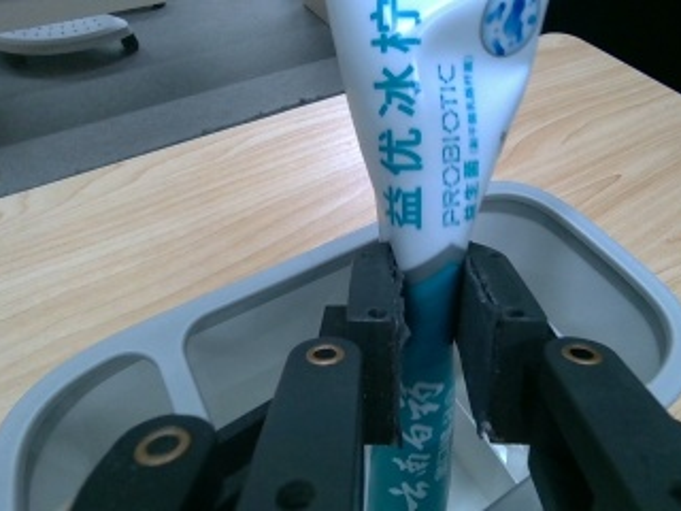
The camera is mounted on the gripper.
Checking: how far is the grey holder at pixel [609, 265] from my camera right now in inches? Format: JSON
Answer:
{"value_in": 4.7}
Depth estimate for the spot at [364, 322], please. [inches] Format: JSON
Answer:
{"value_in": 3.0}
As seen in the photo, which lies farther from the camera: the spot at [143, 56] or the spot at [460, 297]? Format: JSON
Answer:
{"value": "spot at [143, 56]"}
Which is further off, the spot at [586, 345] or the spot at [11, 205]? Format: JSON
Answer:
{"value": "spot at [11, 205]"}
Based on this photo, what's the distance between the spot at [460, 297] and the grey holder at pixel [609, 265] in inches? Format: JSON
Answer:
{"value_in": 2.2}
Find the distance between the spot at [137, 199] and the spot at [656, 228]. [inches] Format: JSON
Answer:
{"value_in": 13.0}
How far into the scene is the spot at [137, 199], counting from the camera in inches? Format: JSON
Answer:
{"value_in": 12.0}
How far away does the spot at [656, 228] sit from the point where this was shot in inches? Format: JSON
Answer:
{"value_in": 10.8}
